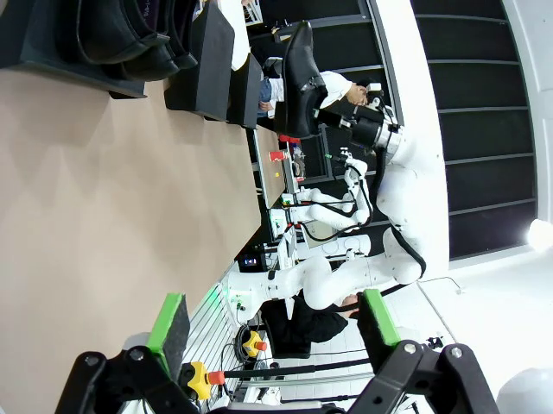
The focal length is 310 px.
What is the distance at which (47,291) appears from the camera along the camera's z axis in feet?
0.797

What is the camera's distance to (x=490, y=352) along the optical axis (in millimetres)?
2619

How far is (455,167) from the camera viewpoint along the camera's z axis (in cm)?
428.5

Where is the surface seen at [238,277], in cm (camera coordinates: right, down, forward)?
(-14.3, 24.9, 117.1)

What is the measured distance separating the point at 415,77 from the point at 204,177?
14.629 feet

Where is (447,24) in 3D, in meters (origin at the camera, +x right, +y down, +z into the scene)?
(2.706, -2.959, 3.799)

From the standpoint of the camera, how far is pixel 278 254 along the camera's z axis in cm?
228.9

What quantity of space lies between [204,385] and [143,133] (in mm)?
599

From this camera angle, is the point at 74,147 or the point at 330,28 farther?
the point at 330,28

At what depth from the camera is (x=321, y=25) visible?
4.375m

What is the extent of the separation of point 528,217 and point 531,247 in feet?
1.816

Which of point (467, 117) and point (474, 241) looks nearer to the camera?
point (467, 117)

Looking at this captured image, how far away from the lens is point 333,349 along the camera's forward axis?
3323 millimetres

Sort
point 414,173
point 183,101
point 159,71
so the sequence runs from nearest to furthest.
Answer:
point 159,71, point 183,101, point 414,173

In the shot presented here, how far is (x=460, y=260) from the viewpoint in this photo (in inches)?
178.11

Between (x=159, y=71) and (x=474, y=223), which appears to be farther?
(x=474, y=223)

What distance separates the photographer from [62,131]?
11.39 inches

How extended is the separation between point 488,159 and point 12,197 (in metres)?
5.396

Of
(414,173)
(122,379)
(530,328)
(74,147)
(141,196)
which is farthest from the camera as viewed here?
(530,328)

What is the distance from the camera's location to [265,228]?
2193mm

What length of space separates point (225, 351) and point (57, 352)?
34.54 inches

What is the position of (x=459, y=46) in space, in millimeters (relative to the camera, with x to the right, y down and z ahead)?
(2883, -2605, 3845)

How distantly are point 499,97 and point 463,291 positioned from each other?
3102 millimetres
